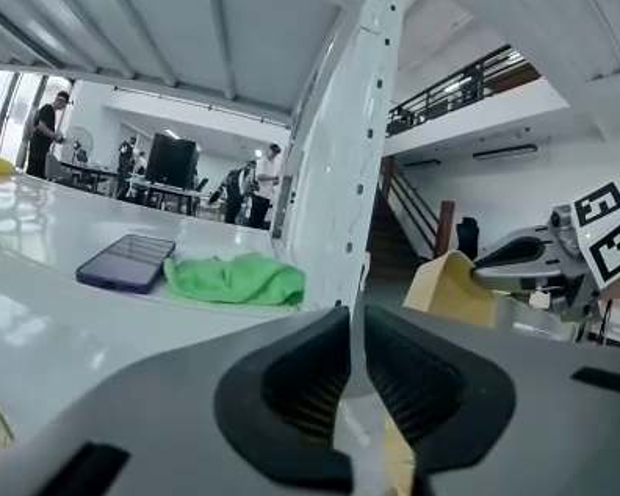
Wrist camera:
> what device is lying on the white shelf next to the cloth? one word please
phone
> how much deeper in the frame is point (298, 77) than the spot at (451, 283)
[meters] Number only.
0.21
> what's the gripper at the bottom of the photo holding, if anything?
it looks like it's holding something pale and see-through between its black fingertips.
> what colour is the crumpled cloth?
bright green
